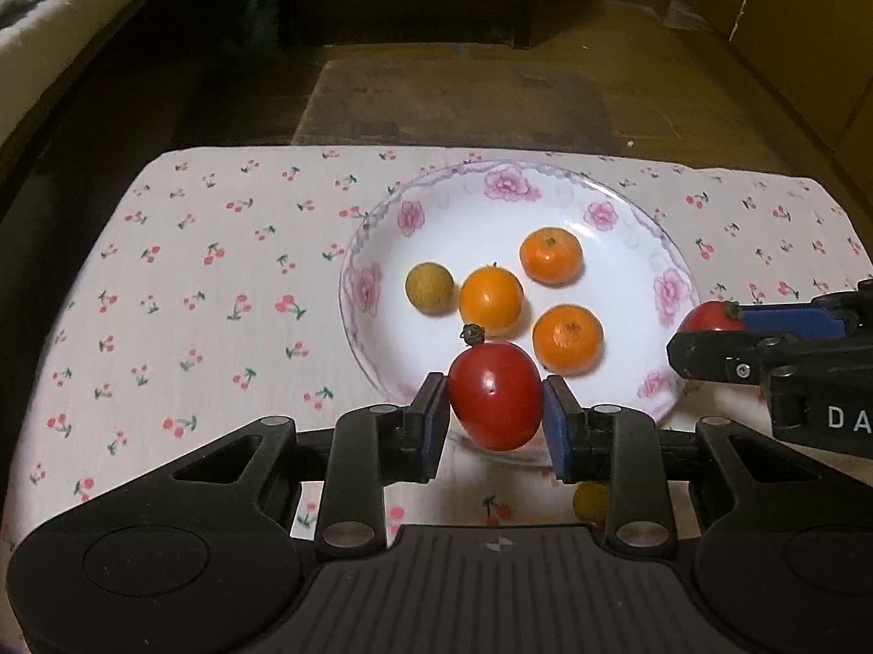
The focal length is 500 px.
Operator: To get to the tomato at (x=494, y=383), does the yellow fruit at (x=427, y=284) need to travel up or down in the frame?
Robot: down
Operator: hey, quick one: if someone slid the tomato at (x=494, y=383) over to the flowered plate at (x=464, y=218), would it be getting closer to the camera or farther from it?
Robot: farther
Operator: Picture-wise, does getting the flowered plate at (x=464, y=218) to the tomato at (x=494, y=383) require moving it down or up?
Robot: down
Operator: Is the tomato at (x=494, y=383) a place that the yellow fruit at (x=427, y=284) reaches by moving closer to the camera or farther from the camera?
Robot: closer
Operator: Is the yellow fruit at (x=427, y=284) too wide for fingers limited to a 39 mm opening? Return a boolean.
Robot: false
